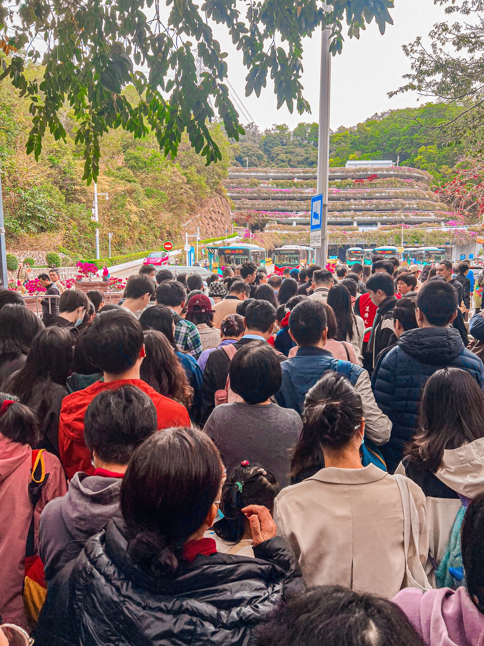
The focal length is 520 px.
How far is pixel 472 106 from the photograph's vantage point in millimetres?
8875

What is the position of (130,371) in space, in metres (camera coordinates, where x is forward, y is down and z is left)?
(2.44, 0.23, 0.53)

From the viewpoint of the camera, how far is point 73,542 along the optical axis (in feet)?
5.07

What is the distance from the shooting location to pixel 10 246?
109 ft

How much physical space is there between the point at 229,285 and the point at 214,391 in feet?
12.3

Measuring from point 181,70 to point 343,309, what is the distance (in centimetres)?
237

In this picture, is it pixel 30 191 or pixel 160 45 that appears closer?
pixel 160 45

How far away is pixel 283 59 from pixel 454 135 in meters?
6.39

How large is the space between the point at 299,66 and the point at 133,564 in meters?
3.90

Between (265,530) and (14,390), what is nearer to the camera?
(265,530)

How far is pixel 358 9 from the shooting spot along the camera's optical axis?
3.33 metres

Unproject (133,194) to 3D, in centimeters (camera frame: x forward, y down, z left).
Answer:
(5466, -1353, 1148)

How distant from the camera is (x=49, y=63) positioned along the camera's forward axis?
3.98 metres

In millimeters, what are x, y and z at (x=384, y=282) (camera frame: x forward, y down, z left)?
(5094, -402, -1401)

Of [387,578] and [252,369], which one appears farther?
[252,369]

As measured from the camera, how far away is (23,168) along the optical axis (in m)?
28.4

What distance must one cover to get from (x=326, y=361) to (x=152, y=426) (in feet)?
4.46

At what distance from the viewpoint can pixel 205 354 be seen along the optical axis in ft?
12.3

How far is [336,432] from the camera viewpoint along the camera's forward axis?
1.79 m

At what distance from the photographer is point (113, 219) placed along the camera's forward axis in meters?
50.4

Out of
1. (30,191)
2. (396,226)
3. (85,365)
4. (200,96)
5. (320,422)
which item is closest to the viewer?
(320,422)

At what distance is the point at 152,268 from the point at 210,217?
6843 cm

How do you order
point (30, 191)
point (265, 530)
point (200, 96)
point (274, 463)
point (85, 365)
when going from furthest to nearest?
1. point (30, 191)
2. point (200, 96)
3. point (85, 365)
4. point (274, 463)
5. point (265, 530)
